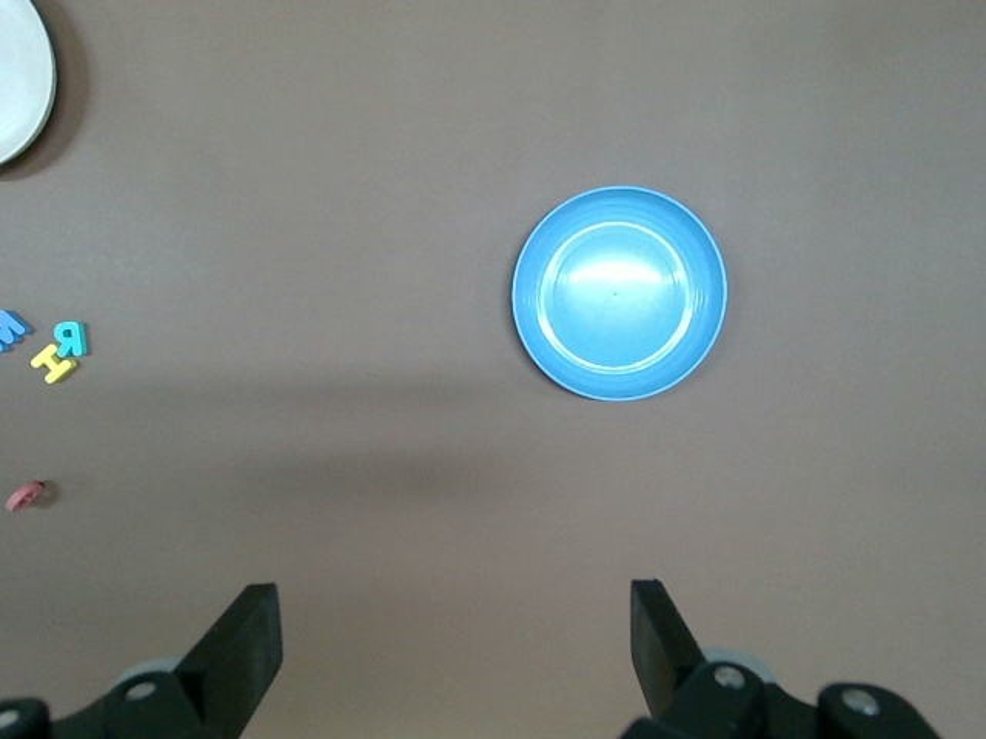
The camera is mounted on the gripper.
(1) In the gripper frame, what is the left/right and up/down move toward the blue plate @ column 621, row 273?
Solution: 0.13m to the right, 0.11m up
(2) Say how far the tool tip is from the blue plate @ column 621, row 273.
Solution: 0.45m
